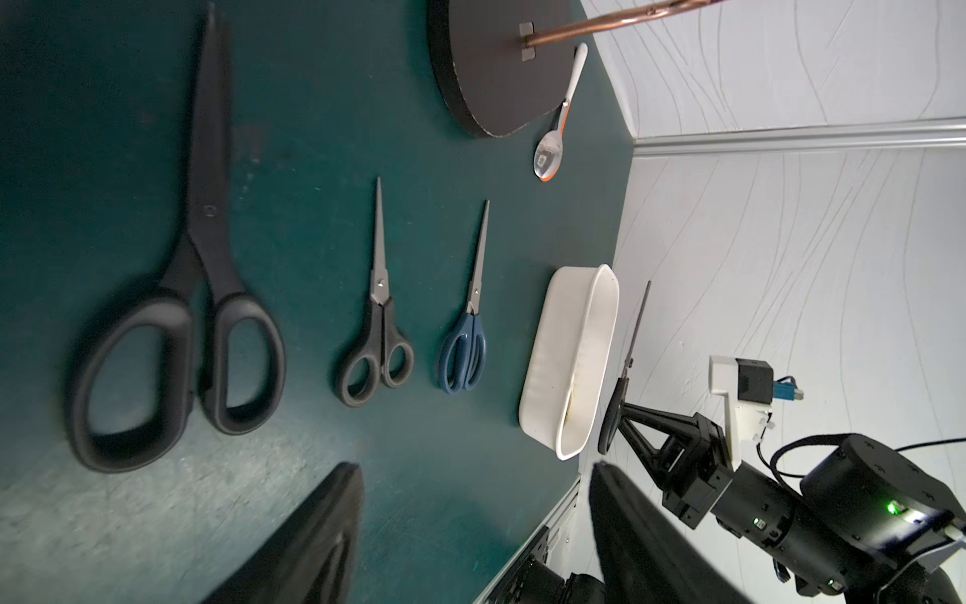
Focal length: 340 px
Copying the photo's arrangement of the blue-handled scissors at column 464, row 345 and the black scissors at column 122, row 451 onto a shelf, which side would the black scissors at column 122, row 451 occupy, left or right?
Answer: Left.
In a re-render with exponential distance fog, which would show stronger contrast, the black scissors at column 122, row 451 or the blue-handled scissors at column 464, row 345?
Answer: The black scissors.
Which way, left or right, should the view swing so the shot moves off the blue-handled scissors at column 464, row 345 and onto the black scissors at column 122, row 451?
Answer: Left.
Starting at the camera, which would the arm touch after the shorter straight move, the blue-handled scissors at column 464, row 345 or the black scissors at column 122, row 451?
Answer: The black scissors.
